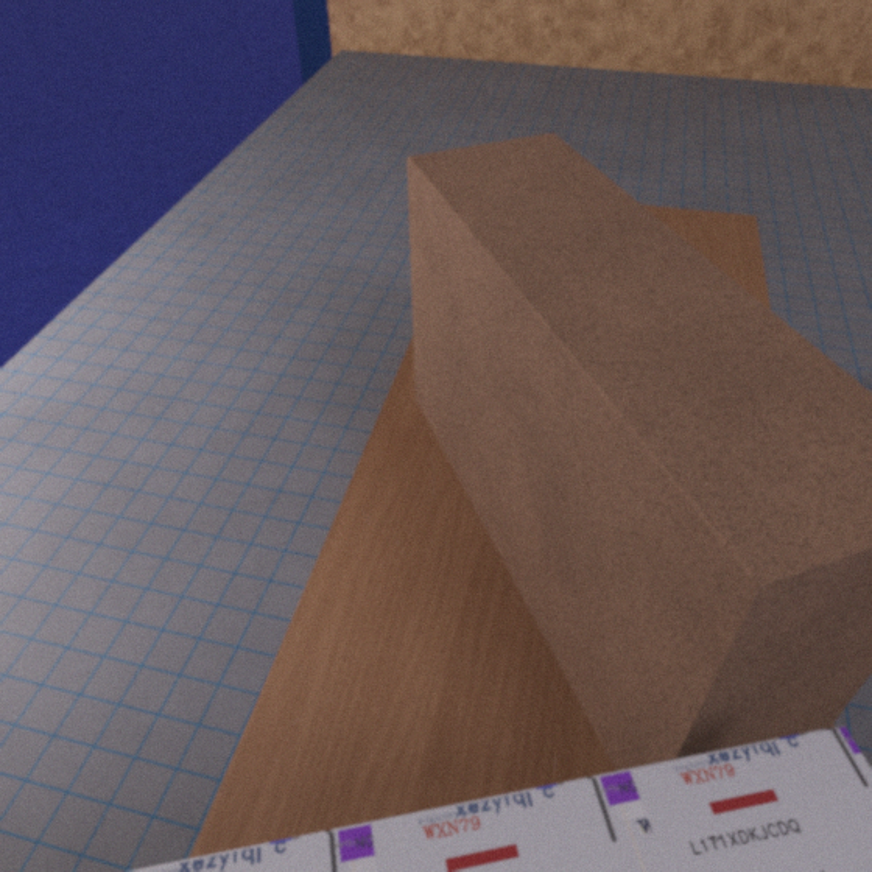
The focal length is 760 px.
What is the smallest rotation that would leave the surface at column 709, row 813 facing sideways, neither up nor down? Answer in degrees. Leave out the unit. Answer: 90
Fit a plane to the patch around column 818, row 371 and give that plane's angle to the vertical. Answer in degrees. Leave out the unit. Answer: 90
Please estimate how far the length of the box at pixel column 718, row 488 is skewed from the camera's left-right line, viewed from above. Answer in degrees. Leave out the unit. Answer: 70
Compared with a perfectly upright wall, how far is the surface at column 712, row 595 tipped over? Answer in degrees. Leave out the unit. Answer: 0
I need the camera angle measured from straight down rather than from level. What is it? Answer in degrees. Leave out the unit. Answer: 46
